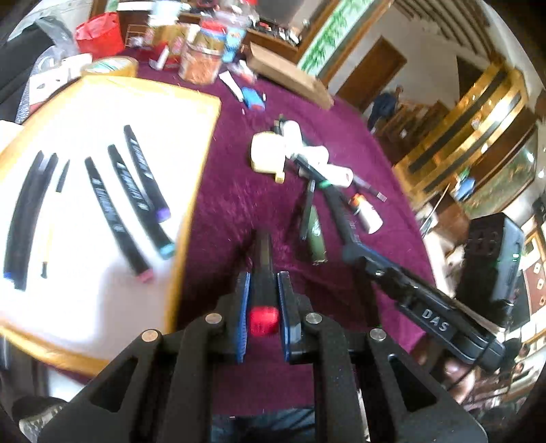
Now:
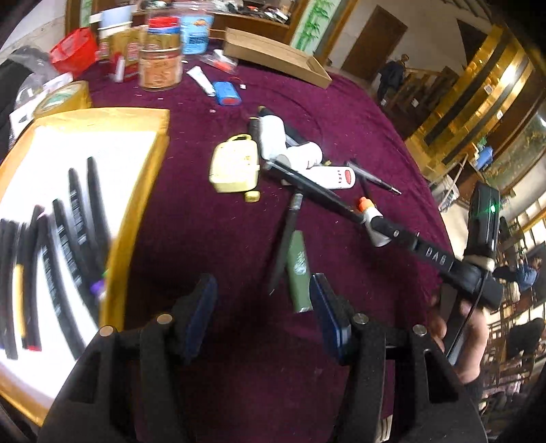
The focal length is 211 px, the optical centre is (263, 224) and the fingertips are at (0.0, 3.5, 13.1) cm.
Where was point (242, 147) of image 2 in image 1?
[274, 138]
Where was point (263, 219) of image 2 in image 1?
[286, 196]
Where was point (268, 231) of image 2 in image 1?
[290, 205]
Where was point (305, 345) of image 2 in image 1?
[320, 291]
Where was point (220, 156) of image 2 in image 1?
[256, 143]
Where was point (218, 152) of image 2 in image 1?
[255, 140]
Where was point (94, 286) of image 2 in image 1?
[160, 212]
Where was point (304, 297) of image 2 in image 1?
[320, 252]
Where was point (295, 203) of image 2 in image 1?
[311, 187]
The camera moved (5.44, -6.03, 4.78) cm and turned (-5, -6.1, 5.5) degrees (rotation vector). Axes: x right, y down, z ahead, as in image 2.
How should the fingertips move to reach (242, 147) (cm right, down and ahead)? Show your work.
In image 1: (274, 138)
Lens distortion: small
Corrected for the turn = (274, 138) rotated by (5, 6.1, -5.5) degrees = (288, 113)
Shift in x = 288 − 242 = 46 px
Pixels from centre = 288 − 263 = 25 px
Depth = (focal length × move right − pixels from centre × move ahead) ÷ shift = (211 × 5.44 − 25 × 4.78) ÷ 46 = (1147.84 − 119.5) ÷ 46 = 1028.34 ÷ 46 = 22.4 cm
Right of the camera ≈ -2.4 cm
Down from the camera ≈ -8.6 cm
Offset = (right, down, depth) − fingertips = (-2.4, -8.6, 22.4) − (0.0, 3.5, 13.1) = (-2.4, -12.1, 9.3) cm
Would closing now pinch that exact spot? no
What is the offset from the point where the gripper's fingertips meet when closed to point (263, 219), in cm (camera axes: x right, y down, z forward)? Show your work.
In image 1: (286, 196)
Lens distortion: small
Corrected for the turn = (286, 196) rotated by (5, 6.1, -5.5) degrees = (306, 173)
Shift in y = 173 − 219 = -46 px
Pixels from centre = 173 − 224 = -51 px
Depth = (focal length × move down − pixels from centre × move ahead) ÷ shift = (211 × (-6.03) − (-51) × 4.78) ÷ (-46) = (-1272.33 − (-243.78)) ÷ (-46) = -1028.55 ÷ (-46) = 22.4 cm
Right of the camera = (x − centre x) × depth ÷ focal length = (263 − 263) × 22.4 ÷ 211 = 0.0 cm
Down from the camera = (y − centre y) × depth ÷ focal length = (219 − 224) × 22.4 ÷ 211 = -0.5 cm
Offset = (right, down, depth) − fingertips = (0.0, -0.5, 22.4) − (0.0, 3.5, 13.1) = (0.0, -4.0, 9.3) cm
Would closing now pinch that exact spot? no
